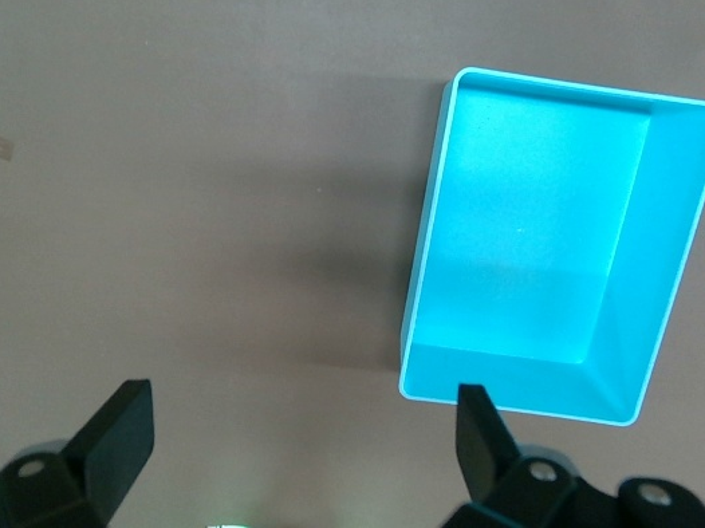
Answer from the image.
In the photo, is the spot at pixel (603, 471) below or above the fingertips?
below
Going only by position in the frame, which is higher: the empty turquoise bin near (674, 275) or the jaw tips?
the empty turquoise bin near (674, 275)
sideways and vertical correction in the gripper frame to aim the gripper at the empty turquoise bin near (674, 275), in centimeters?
right by 32.0 cm; down by 3.8 cm
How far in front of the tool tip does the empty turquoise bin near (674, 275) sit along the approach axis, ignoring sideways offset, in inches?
12.0 in
